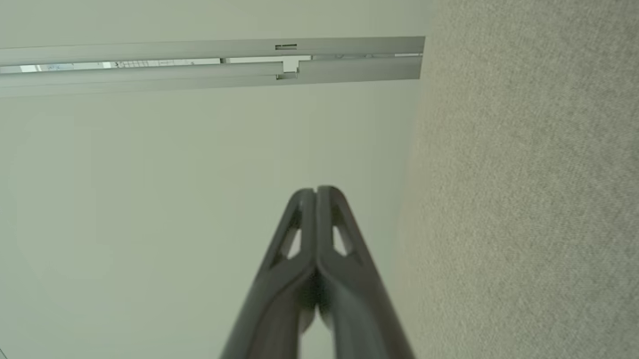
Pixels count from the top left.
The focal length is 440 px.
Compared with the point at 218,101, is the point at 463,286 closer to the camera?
yes
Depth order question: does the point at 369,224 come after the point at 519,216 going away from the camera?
yes
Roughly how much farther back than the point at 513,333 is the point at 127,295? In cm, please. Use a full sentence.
Taking the point at 513,333 as the reference, the point at 127,295 is farther away by 64.4 cm.
